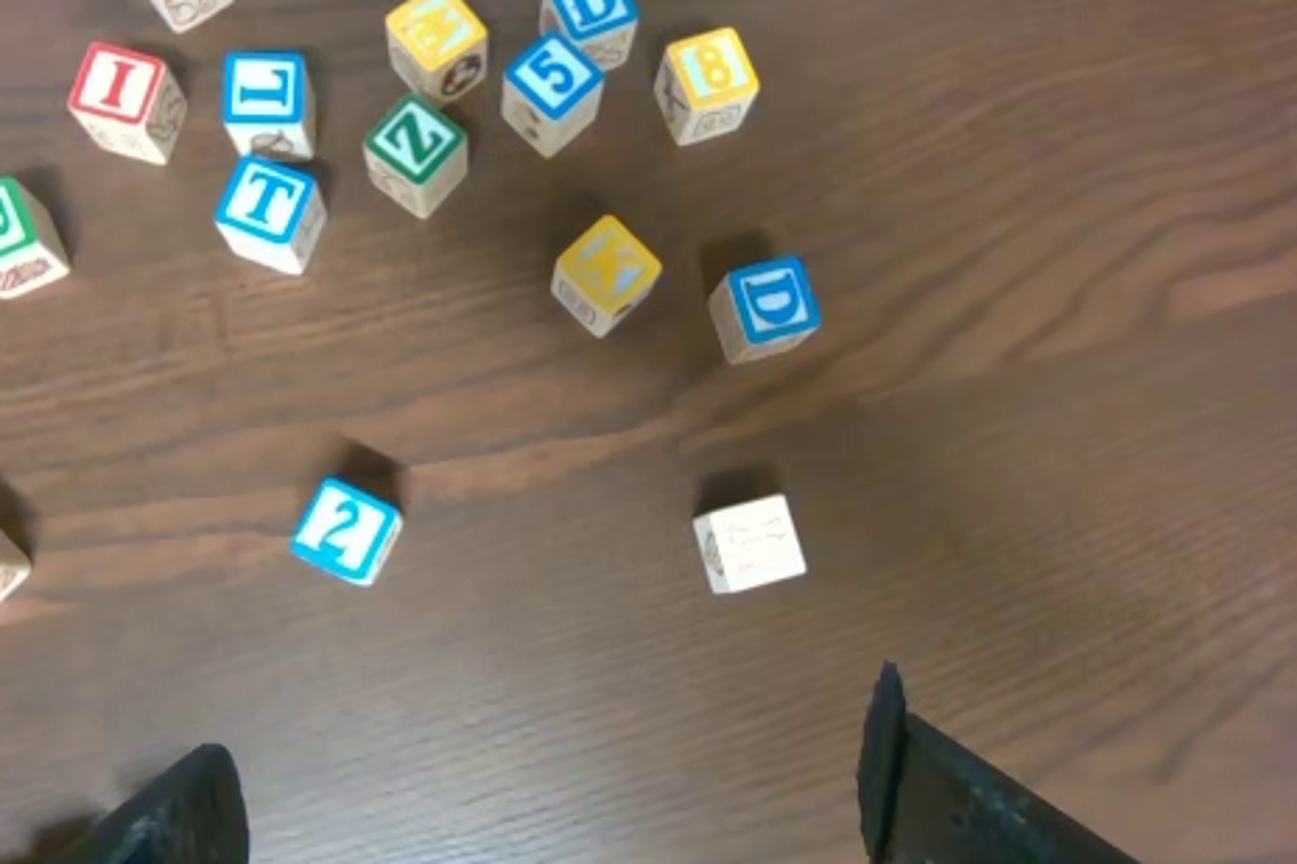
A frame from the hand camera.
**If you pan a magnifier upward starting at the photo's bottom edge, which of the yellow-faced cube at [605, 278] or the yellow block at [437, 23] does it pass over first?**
the yellow-faced cube

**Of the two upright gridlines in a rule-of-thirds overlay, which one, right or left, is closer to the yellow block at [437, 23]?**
left

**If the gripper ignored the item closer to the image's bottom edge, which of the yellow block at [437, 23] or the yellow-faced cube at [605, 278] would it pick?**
the yellow block

